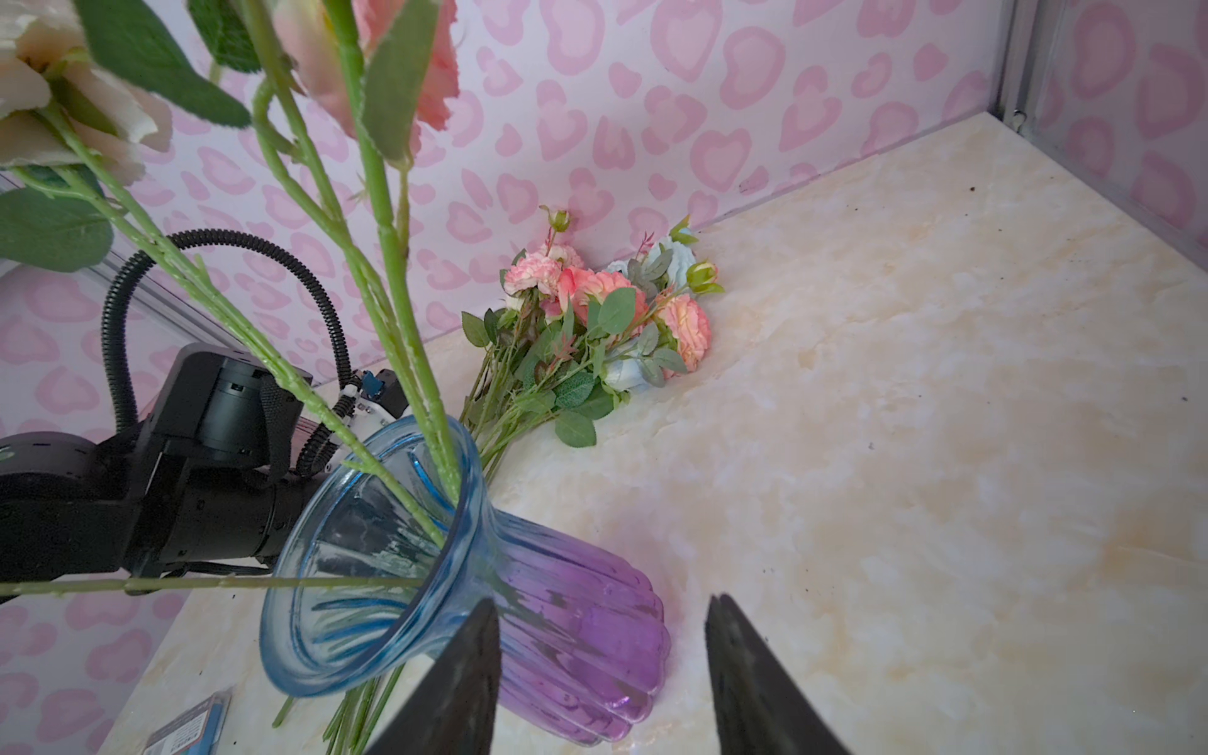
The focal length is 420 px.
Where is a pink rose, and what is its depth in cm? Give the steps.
Pixel: (681, 313)
Endpoints: (672, 299), (704, 355)
Apparent size = √((704 − 672)² + (355 − 299)²) = 64 px
True size ≈ 5.7 cm
Distance = focal length × true size / apparent size = 420 × 5.7 / 64 = 37.4 cm
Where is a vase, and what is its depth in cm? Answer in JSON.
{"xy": [585, 640], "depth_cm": 21.9}
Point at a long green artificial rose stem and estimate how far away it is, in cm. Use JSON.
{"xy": [434, 426], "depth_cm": 16.7}
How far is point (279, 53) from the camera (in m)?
0.110
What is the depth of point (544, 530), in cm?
22.8
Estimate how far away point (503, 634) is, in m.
0.186
